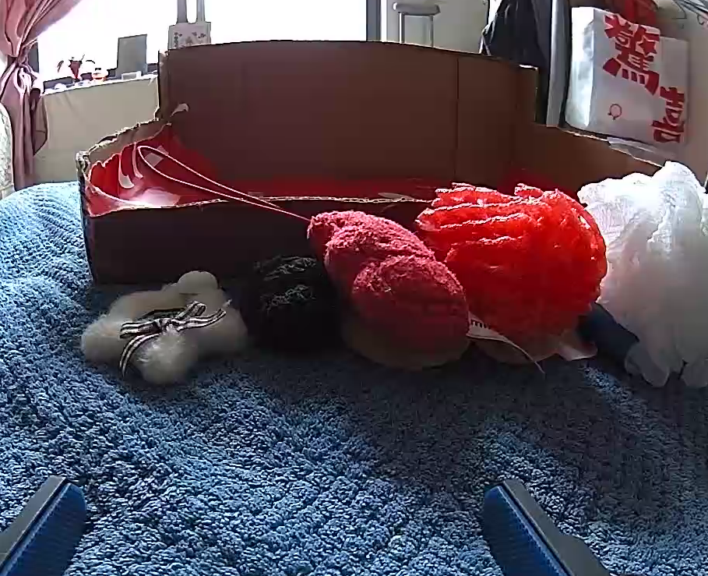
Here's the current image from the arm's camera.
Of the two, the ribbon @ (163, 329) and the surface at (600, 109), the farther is the surface at (600, 109).
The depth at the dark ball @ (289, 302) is 172 millimetres.
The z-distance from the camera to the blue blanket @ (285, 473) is 120 millimetres.
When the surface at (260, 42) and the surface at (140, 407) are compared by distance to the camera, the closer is the surface at (140, 407).
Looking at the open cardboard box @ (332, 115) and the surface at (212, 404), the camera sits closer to the surface at (212, 404).
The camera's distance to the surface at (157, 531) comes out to 96 millimetres.
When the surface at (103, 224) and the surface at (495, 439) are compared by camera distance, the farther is the surface at (103, 224).
